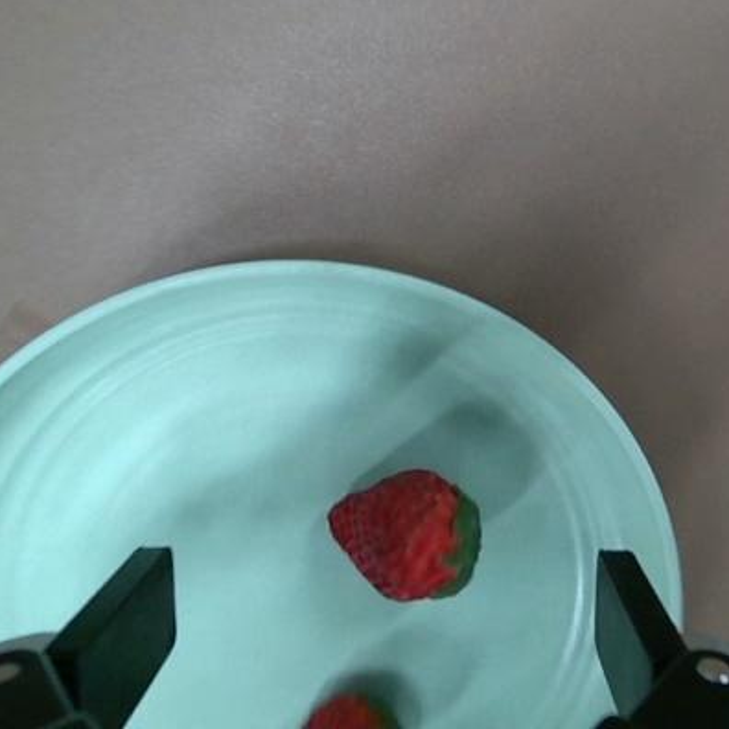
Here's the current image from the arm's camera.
Q: distance from fingertips to the plate at pixel <115, 416>?
(A) 2 centimetres (B) 5 centimetres (C) 8 centimetres (D) 3 centimetres
A: C
